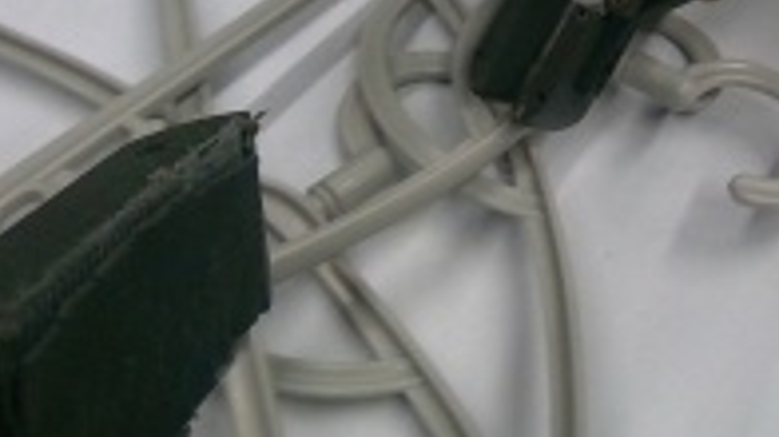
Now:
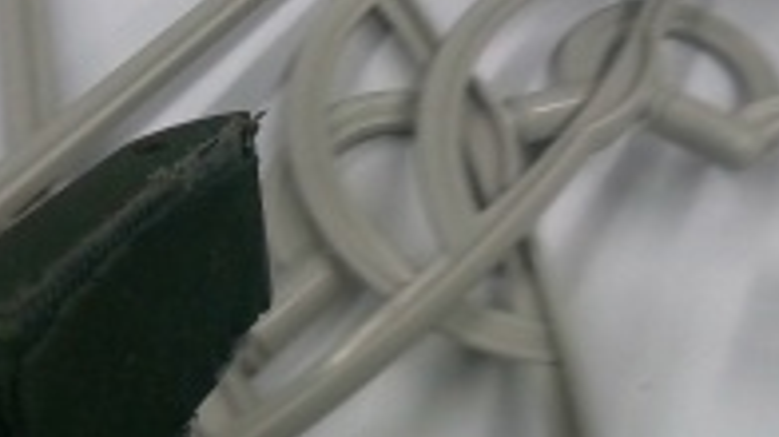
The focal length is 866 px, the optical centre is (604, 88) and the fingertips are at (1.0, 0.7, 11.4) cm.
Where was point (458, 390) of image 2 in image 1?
[478, 242]
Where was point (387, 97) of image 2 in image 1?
[432, 54]
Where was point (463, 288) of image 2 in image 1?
[477, 166]
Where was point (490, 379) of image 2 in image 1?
[501, 234]
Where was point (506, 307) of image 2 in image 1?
[511, 183]
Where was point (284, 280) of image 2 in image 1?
[356, 159]
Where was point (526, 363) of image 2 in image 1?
[525, 219]
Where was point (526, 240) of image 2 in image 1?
[525, 139]
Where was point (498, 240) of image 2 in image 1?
[508, 137]
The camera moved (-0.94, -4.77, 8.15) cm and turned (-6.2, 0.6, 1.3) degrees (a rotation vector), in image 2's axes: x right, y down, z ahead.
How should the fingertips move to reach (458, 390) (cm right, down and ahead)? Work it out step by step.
Same point in image 1: (478, 242)
Lens distortion: small
Corrected for the turn = (478, 242) rotated by (6.2, -0.6, -1.3) degrees = (473, 150)
Parallax in y = 150 − 390 = -240 px
Pixels from centre = 150 − 88 = 62 px
Depth = (focal length × move down − pixels from centre × move ahead) ÷ parallax = (866 × (-4.77) − 62 × 8.15) ÷ (-240) = (-4130.82 − 505.3) ÷ (-240) = -4636.12 ÷ (-240) = 19.3 cm
Right of the camera = (x − centre x) × depth ÷ focal length = (458 − 604) × 19.3 ÷ 866 = -3.3 cm
Down from the camera = (y − centre y) × depth ÷ focal length = (390 − 88) × 19.3 ÷ 866 = 6.7 cm
From the fingertips = (right, down, depth) − fingertips = (-3.3, 6.7, 19.3) − (1.0, 0.7, 11.4) = (-4.3, 6.0, 7.9) cm
Would closing now pinch that exact spot? no
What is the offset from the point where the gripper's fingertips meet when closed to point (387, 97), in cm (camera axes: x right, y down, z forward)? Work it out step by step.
Same point in image 1: (432, 54)
Lens distortion: small
Corrected for the turn = (432, 54) rotated by (6.2, -0.6, -1.3) degrees = (419, -37)
Parallax in y = -37 − 97 = -134 px
Pixels from centre = -37 − 88 = -125 px
Depth = (focal length × move down − pixels from centre × move ahead) ÷ parallax = (866 × (-4.77) − (-125) × 8.15) ÷ (-134) = (-4130.82 − (-1018.75)) ÷ (-134) = -3112.07 ÷ (-134) = 23.2 cm
Right of the camera = (x − centre x) × depth ÷ focal length = (387 − 604) × 23.2 ÷ 866 = -5.8 cm
Down from the camera = (y − centre y) × depth ÷ focal length = (97 − 88) × 23.2 ÷ 866 = 0.2 cm
From the fingertips = (right, down, depth) − fingertips = (-5.8, 0.2, 23.2) − (1.0, 0.7, 11.4) = (-6.8, -0.5, 11.8) cm
Would closing now pinch that exact spot? no
